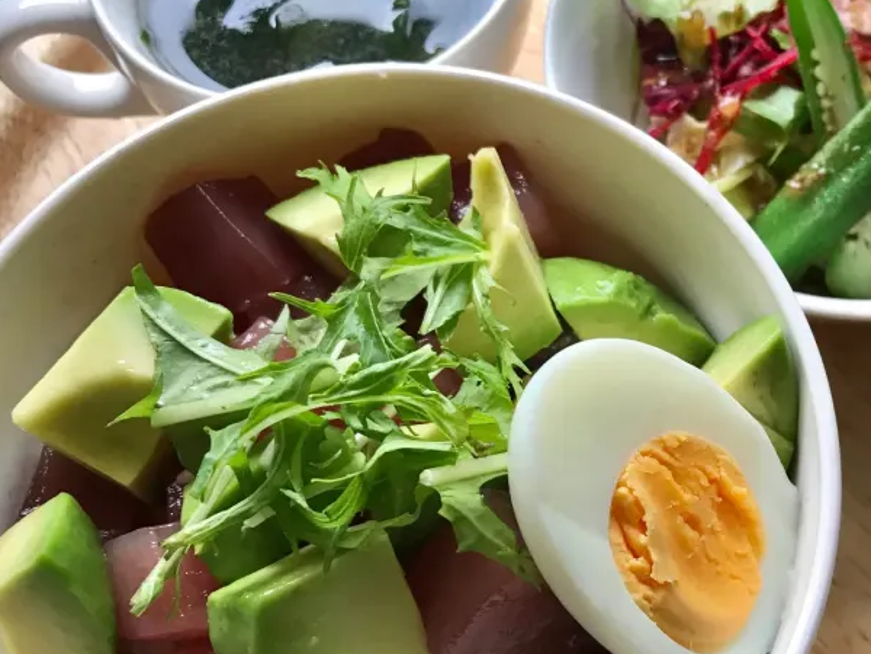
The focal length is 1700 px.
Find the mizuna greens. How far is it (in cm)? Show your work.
Position in the image: (346, 397)
Opposite edges: (132, 598), (489, 284)
Apparent span = √((489 - 132)² + (598 - 284)²) = 475 px
Physical span ≈ 6.4 cm
Depth = focal length × physical span / apparent span = 1700 × 6.4 / 475 = 22.9 cm
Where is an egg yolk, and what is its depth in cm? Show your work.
Position in the image: (687, 539)
Opposite edges: (664, 435), (713, 650)
Apparent span = √((713 - 664)² + (650 - 435)²) = 221 px
Physical span ≈ 3.1 cm
Depth = focal length × physical span / apparent span = 1700 × 3.1 / 221 = 23.8 cm
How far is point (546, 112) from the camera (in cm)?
26.1
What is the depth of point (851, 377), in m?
0.307
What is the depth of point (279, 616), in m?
0.226
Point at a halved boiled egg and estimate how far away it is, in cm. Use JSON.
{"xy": [656, 513], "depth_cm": 23.9}
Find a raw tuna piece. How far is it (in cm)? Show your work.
Position in the image: (231, 249)
Opposite edges: (158, 207), (321, 295)
Apparent span = √((321 - 158)² + (295 - 207)²) = 185 px
Physical span ≈ 2.9 cm
Depth = focal length × physical span / apparent span = 1700 × 2.9 / 185 = 26.6 cm
